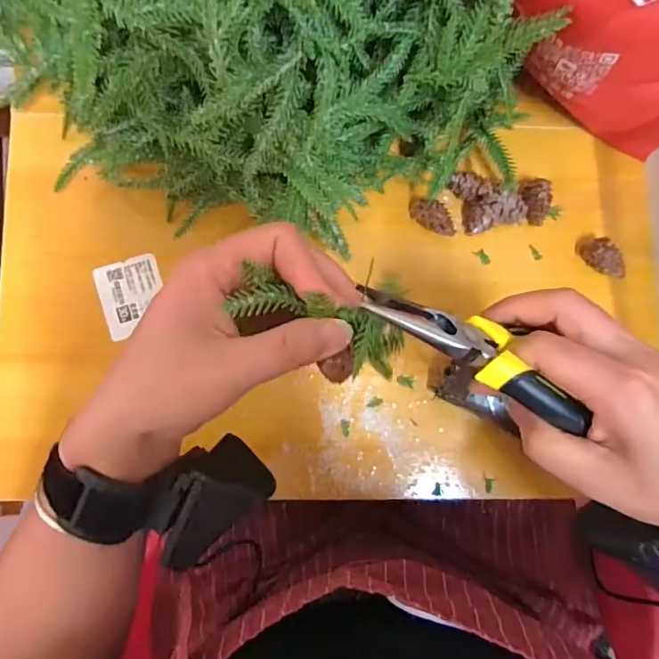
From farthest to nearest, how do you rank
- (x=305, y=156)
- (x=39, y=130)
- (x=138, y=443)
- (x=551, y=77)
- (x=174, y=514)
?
(x=39, y=130) > (x=551, y=77) > (x=305, y=156) > (x=174, y=514) > (x=138, y=443)

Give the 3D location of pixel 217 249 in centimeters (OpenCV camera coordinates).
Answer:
(-4.4, -3.1, 20.1)

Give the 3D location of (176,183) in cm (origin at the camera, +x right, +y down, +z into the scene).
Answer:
(-10.6, -10.1, 35.5)

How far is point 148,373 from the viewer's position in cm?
20.5

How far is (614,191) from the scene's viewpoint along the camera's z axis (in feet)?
1.363

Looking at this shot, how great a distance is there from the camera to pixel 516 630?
0.251 m

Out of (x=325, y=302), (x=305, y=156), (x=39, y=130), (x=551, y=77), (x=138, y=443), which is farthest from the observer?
(x=39, y=130)

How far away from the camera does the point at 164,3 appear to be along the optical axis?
0.253 metres

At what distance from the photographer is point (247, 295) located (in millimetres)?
204

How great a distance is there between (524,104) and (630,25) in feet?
0.457

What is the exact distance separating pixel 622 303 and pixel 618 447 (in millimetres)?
232

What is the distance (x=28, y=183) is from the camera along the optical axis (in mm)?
391

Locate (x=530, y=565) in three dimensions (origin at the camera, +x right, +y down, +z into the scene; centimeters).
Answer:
(16.6, 19.5, 42.3)

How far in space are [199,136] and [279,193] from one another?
6.0cm

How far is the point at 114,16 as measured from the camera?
262 millimetres

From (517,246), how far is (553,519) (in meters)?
0.229

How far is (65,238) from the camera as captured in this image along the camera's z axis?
390 mm

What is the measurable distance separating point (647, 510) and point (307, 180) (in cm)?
24.8

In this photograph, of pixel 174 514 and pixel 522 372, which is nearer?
pixel 522 372

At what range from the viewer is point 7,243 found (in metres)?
0.390

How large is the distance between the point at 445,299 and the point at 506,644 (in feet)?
0.776

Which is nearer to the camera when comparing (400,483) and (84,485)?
(84,485)

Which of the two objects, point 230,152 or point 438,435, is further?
point 438,435
